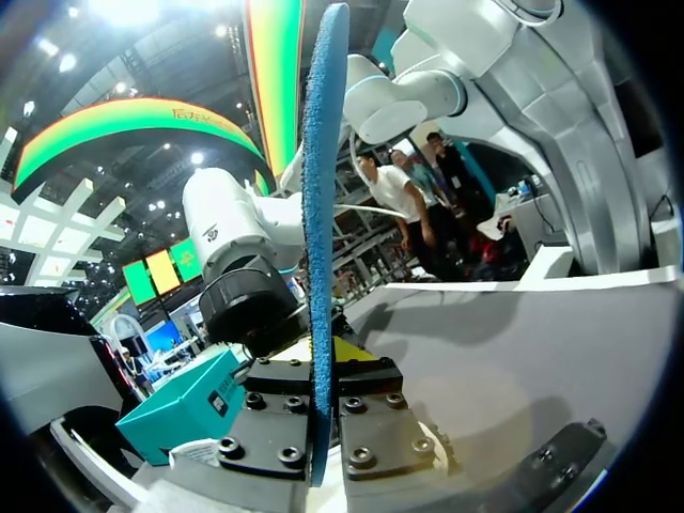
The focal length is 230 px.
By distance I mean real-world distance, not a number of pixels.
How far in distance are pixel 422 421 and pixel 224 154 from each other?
5894 mm

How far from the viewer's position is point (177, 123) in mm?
3121

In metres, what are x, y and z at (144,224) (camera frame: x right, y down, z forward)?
(-5.386, -0.879, 4.710)

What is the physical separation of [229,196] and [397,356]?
1.263 feet

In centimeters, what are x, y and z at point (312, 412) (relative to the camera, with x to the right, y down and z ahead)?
(-0.8, 5.7, 6.9)

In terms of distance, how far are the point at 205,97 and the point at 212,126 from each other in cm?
72.2

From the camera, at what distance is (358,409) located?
2.45 inches

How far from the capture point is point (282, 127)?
188.80 inches

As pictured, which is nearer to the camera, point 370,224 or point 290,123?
point 370,224

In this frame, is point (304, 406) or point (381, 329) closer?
point (304, 406)

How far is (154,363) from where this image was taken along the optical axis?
3442mm

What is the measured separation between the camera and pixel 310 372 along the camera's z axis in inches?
3.10

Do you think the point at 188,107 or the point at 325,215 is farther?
the point at 188,107

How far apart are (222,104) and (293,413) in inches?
220.51

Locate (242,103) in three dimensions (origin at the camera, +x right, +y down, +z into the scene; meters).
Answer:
(-2.122, -3.507, 4.012)

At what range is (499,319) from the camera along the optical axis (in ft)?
0.916

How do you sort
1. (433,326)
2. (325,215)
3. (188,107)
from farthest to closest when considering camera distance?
1. (188,107)
2. (433,326)
3. (325,215)

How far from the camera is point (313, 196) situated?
2.36 inches

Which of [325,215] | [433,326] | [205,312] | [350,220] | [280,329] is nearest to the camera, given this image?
[325,215]

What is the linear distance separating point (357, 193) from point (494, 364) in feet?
7.733

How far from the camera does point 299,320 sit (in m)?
0.201

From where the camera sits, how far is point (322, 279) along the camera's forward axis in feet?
0.219

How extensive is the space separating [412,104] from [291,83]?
5.018 m
